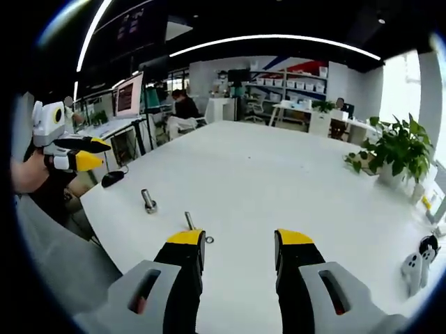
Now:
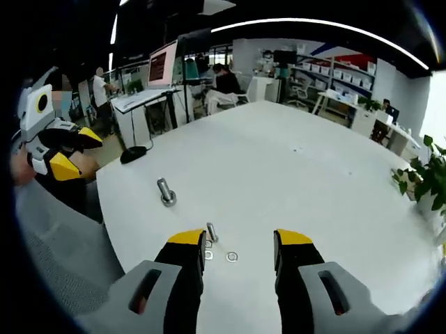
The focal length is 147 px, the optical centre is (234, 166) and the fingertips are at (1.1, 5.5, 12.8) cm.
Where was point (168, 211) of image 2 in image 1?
[151, 217]
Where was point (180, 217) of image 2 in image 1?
[164, 221]
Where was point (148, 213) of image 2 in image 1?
[135, 222]
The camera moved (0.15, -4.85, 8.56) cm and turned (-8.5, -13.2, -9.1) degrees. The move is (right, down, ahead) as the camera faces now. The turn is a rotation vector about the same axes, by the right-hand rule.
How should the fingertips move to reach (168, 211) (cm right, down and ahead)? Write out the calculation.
Same point in image 1: (151, 217)
Lens distortion: large, but it mostly cancels out here
Without the rotation = (151, 217) rotated by (8.5, 13.2, 9.1) degrees = (189, 181)
Parallax in y = 181 − 211 = -30 px
Pixels from centre = 181 − 166 = 15 px
Depth = (focal length × move down − pixels from centre × move ahead) / parallax = (147 × (-4.85) − 15 × 8.56) / (-30) = (-712.95 − 128.4) / (-30) = -841.35 / (-30) = 28.0 cm
Right of the camera ≈ -14.1 cm
Down from the camera ≈ 9.6 cm
From the fingertips = (right, down, depth) − fingertips = (-14.1, 9.6, 28.0) − (1.1, 5.5, 12.8) = (-15.2, 4.1, 15.2) cm
Between the fingers? no
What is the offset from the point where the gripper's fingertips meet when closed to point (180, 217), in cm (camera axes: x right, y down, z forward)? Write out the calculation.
Same point in image 1: (164, 221)
Lens distortion: large, but it mostly cancels out here
Without the rotation = (164, 221) rotated by (8.5, 13.2, 9.1) degrees = (199, 186)
Parallax in y = 186 − 217 = -31 px
Pixels from centre = 186 − 166 = 20 px
Depth = (focal length × move down − pixels from centre × move ahead) / parallax = (147 × (-4.85) − 20 × 8.56) / (-31) = (-712.95 − 171.2) / (-31) = -884.15 / (-31) = 28.5 cm
Right of the camera ≈ -11.5 cm
Down from the camera ≈ 10.9 cm
From the fingertips = (right, down, depth) − fingertips = (-11.5, 10.9, 28.5) − (1.1, 5.5, 12.8) = (-12.6, 5.4, 15.7) cm
Between the fingers? no
